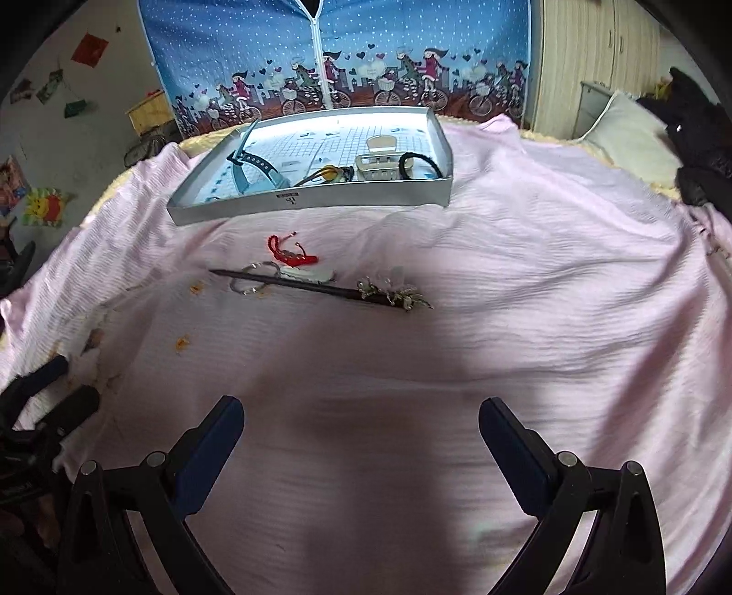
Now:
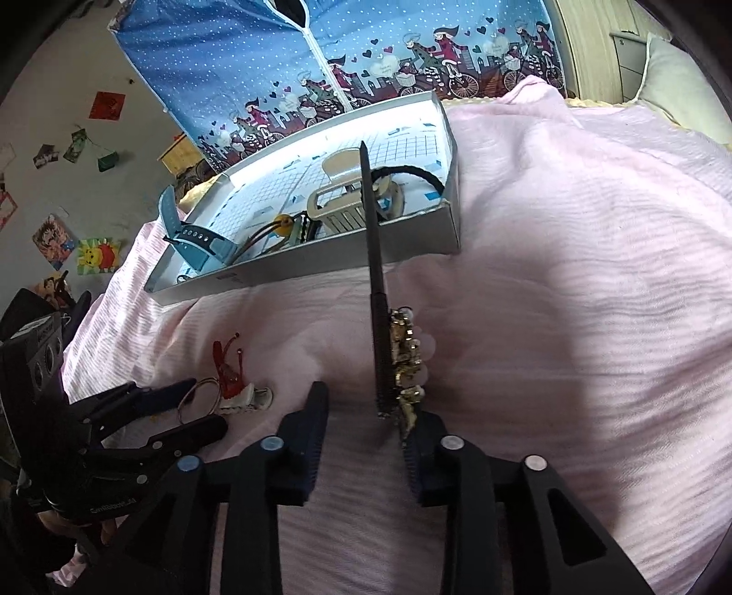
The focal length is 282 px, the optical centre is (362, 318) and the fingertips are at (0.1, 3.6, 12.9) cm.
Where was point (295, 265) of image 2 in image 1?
[340, 197]
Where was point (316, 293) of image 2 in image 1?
[364, 213]
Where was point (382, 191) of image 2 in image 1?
[411, 165]
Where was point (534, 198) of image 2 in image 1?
[491, 187]
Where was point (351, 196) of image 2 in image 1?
[389, 164]
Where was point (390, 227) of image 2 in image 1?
[419, 184]
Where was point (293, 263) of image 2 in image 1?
[340, 196]
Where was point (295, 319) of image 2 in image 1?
[350, 226]
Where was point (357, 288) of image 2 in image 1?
[396, 214]
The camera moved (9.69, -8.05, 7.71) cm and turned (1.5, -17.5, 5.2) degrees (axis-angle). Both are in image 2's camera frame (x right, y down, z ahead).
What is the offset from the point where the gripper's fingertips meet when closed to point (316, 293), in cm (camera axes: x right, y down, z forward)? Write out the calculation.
Same point in image 1: (364, 213)
Lens distortion: small
With the camera's turn undone = (364, 213) rotated by (-1.5, 17.5, -5.2) degrees = (443, 213)
Shift in x = 443 - 316 = 127 px
Pixels from centre = 443 - 362 = 81 px
Depth = (focal length * move right - pixels from centre * move ahead) / shift = (282 * 9.69 - 81 * 7.71) / 127 = (2732.58 - 624.51) / 127 = 2108.07 / 127 = 16.6 cm
Right of the camera = (x - centre x) * depth / focal length = (316 - 362) * 16.6 / 282 = -2.7 cm
Down from the camera = (y - centre y) * depth / focal length = (293 - 318) * 16.6 / 282 = -1.5 cm
From the fingertips = (right, down, depth) - fingertips = (-2.7, -1.5, 16.6) - (0.1, 3.6, 12.9) = (-2.8, -5.1, 3.7) cm
Would closing now pinch that exact spot? no
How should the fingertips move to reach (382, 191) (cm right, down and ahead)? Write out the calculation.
Same point in image 1: (411, 165)
Lens distortion: large, but it mostly cancels out here
With the camera's turn undone = (411, 165) rotated by (-1.5, 17.5, -5.2) degrees = (490, 152)
Shift in x = 490 - 382 = 108 px
Pixels from centre = 490 - 362 = 128 px
Depth = (focal length * move right - pixels from centre * move ahead) / shift = (282 * 9.69 - 128 * 7.71) / 108 = (2732.58 - 986.88) / 108 = 1745.7 / 108 = 16.2 cm
Right of the camera ~ 1.3 cm
Down from the camera ~ -7.9 cm
From the fingertips = (right, down, depth) - fingertips = (1.3, -7.9, 16.2) - (0.1, 3.6, 12.9) = (1.2, -11.5, 3.3) cm
Would closing now pinch that exact spot? no
